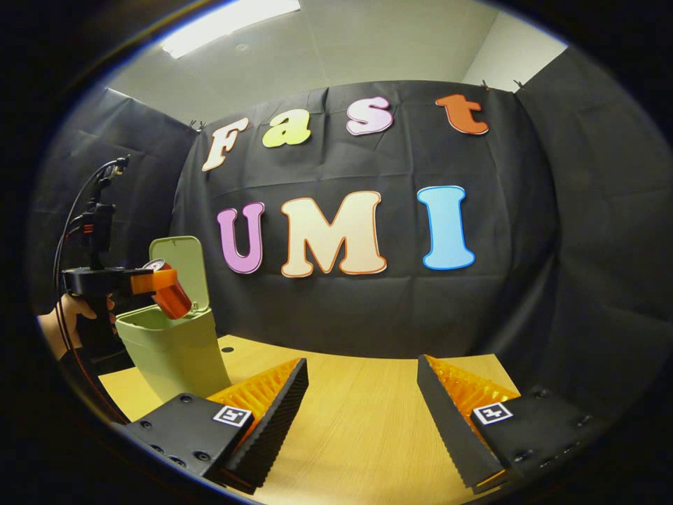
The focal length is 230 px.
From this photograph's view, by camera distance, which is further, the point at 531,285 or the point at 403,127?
the point at 403,127

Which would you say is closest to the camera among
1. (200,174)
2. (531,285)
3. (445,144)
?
(531,285)

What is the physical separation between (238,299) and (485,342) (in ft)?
3.167

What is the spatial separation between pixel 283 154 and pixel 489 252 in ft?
2.912

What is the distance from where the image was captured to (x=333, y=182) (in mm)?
776

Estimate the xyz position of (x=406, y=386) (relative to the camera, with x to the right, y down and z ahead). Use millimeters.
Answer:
(178, 410, 482)

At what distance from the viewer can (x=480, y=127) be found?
2.047 ft

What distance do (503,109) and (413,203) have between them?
745 millimetres

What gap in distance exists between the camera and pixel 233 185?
90.1 centimetres

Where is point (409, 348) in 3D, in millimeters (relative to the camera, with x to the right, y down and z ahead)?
(237, 364, 657)

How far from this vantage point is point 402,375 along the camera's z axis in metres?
0.544

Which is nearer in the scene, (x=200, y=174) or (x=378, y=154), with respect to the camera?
(x=378, y=154)

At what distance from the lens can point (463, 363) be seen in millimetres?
540

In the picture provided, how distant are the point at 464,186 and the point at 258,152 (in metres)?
0.864

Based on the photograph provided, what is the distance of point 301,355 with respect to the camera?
712 millimetres

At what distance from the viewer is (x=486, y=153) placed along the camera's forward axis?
24.05 inches

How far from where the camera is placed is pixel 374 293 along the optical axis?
2.285 feet
